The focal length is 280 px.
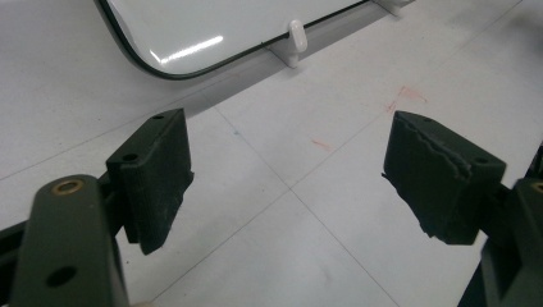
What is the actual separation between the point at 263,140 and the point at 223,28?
7.4 centimetres

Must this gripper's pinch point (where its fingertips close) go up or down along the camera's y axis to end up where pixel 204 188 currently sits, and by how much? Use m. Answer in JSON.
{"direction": "down", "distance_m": 0.025}

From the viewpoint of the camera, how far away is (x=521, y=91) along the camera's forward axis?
0.289 m

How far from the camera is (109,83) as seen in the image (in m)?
0.181

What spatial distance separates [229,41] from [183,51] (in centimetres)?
3.2

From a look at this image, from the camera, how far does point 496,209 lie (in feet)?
0.236

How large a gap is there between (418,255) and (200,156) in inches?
5.63

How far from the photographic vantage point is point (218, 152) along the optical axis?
17.2cm

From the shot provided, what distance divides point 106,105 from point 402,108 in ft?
0.723

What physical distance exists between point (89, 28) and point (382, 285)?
10.21 inches

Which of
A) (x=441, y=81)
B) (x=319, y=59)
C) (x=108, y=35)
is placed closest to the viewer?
(x=108, y=35)

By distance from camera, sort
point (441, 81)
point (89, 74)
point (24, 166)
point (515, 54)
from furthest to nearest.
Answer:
point (515, 54), point (441, 81), point (89, 74), point (24, 166)

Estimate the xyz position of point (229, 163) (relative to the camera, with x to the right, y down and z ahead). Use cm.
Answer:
(-2.6, 0.6, 17.0)

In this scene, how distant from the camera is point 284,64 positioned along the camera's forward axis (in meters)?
0.228

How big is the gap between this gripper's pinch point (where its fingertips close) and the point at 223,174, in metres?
0.068

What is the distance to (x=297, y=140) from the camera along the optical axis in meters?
0.191

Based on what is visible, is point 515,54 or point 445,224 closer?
point 445,224

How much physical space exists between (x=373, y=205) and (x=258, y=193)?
74mm

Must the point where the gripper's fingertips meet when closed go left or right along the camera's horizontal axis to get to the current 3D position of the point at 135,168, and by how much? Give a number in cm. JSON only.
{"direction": "left", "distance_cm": 4.0}

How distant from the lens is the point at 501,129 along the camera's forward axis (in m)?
0.246

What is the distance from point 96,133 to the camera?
16.1 cm

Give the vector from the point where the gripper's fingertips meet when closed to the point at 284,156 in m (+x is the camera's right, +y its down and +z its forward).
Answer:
(0.004, 0.007, 0.074)

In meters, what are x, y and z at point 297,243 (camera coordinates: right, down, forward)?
(0.014, 0.050, 0.153)

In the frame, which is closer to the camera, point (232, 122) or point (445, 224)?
point (445, 224)

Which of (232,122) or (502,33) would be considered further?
(502,33)

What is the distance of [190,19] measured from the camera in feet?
0.519

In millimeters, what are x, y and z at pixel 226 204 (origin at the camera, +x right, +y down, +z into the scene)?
(-26, 28, 156)
